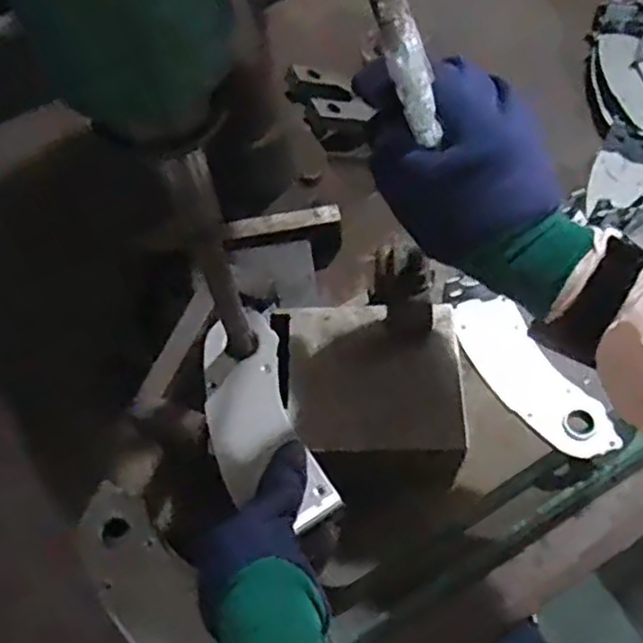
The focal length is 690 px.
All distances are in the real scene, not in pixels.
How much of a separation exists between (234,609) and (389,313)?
0.798 ft

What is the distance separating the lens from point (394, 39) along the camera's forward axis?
31.7cm

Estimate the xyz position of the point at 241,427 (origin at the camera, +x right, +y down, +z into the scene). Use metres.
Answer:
(-0.057, 0.075, 0.486)

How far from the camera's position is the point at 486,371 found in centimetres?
58.4

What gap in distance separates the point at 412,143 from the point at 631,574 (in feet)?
3.713

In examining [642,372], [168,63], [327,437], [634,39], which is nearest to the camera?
[168,63]

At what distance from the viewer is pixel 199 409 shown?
1.611 feet

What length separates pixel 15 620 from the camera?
21.96 inches

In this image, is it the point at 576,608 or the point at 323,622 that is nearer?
the point at 323,622

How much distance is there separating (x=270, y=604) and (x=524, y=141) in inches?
11.26

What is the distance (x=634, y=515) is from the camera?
1.892ft

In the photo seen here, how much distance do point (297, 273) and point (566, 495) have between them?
29.6 cm

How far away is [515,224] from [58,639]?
482 millimetres

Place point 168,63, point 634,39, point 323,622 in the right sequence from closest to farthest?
1. point 168,63
2. point 323,622
3. point 634,39

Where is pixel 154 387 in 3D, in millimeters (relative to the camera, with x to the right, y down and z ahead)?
(-120, 48, 495)

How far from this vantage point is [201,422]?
1.598 ft

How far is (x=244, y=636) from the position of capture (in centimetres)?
37.4

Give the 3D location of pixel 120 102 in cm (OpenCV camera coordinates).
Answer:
(-8.2, -8.9, 27.8)

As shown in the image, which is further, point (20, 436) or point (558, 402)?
point (20, 436)

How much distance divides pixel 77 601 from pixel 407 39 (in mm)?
505

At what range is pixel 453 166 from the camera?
1.195ft

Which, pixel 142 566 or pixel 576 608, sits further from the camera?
pixel 576 608

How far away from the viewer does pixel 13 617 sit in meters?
0.559
